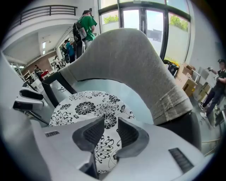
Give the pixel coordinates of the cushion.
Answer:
(84, 106)

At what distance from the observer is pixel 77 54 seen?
876 mm

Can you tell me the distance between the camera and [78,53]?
0.867m

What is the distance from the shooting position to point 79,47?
80.1 centimetres

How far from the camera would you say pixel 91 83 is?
118.3cm

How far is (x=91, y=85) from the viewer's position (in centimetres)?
113.1

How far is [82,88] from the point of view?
3.542 ft

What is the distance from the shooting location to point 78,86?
3.670 feet

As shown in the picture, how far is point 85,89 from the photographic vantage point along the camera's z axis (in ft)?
3.422
